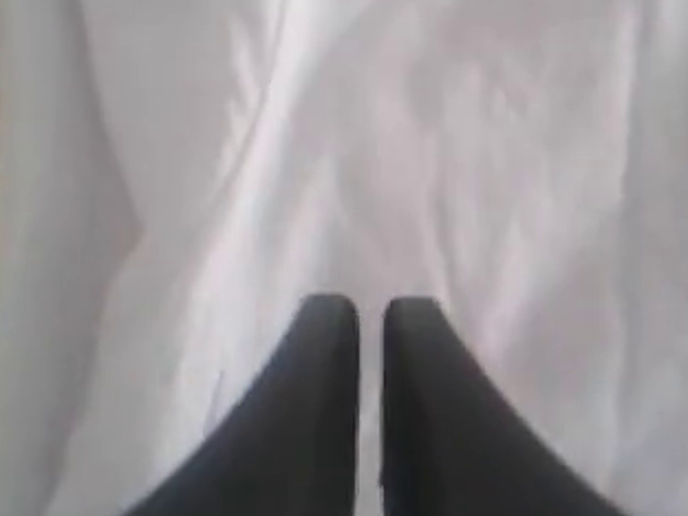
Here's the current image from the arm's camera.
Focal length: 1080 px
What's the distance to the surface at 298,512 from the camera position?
Roughly 7.7 cm.
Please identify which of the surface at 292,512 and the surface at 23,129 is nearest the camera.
The surface at 292,512.
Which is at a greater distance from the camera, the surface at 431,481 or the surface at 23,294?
The surface at 23,294.
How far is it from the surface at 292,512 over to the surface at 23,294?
Roughly 15.7 cm.
